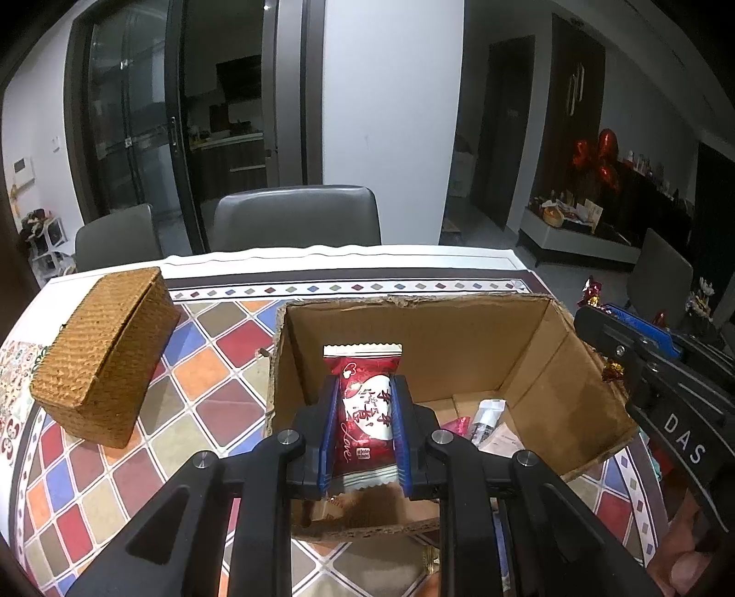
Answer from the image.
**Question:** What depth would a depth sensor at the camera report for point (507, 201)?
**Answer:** Approximately 2.38 m

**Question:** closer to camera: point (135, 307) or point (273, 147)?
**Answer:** Point (135, 307)

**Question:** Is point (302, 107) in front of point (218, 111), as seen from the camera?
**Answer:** Yes

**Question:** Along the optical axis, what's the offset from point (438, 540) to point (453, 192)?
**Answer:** Approximately 2.95 m

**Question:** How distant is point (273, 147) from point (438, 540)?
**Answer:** Approximately 1.59 m

